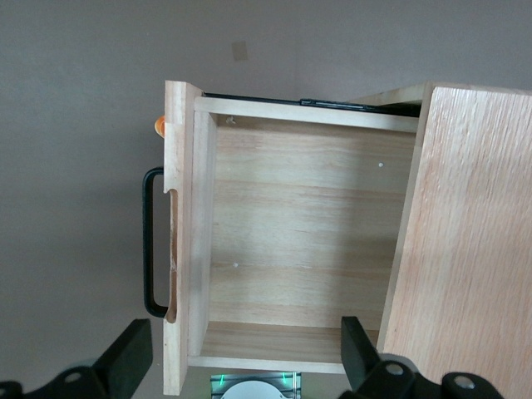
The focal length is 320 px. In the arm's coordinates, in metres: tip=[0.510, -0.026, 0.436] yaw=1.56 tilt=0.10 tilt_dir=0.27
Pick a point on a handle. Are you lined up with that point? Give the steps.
Handle: pixel (158, 311)
Spot straight below the gripper: (251, 198)
Error right in the picture: about -0.104 m
Error up in the picture: about -0.112 m
Picture right, in the arm's axes = (cos(yaw), sin(yaw)) = (cos(1.56), sin(1.56)) = (0.011, 1.000)
Picture up, in the arm's axes = (-sin(yaw), cos(yaw)) = (-1.000, 0.011)
Move = error right * picture right + error up * picture up = -0.104 * (0.011, 1.000) + (-0.112) * (-1.000, 0.011) = (0.111, -0.105) m
New position = tip + move = (0.510, -0.026) + (0.111, -0.105) = (0.621, -0.131) m
Length of the move = sqrt(0.111^2 + (-0.105)^2) = 0.153 m
Lined up (within 0.02 m)? 0.153 >= 0.02, so no
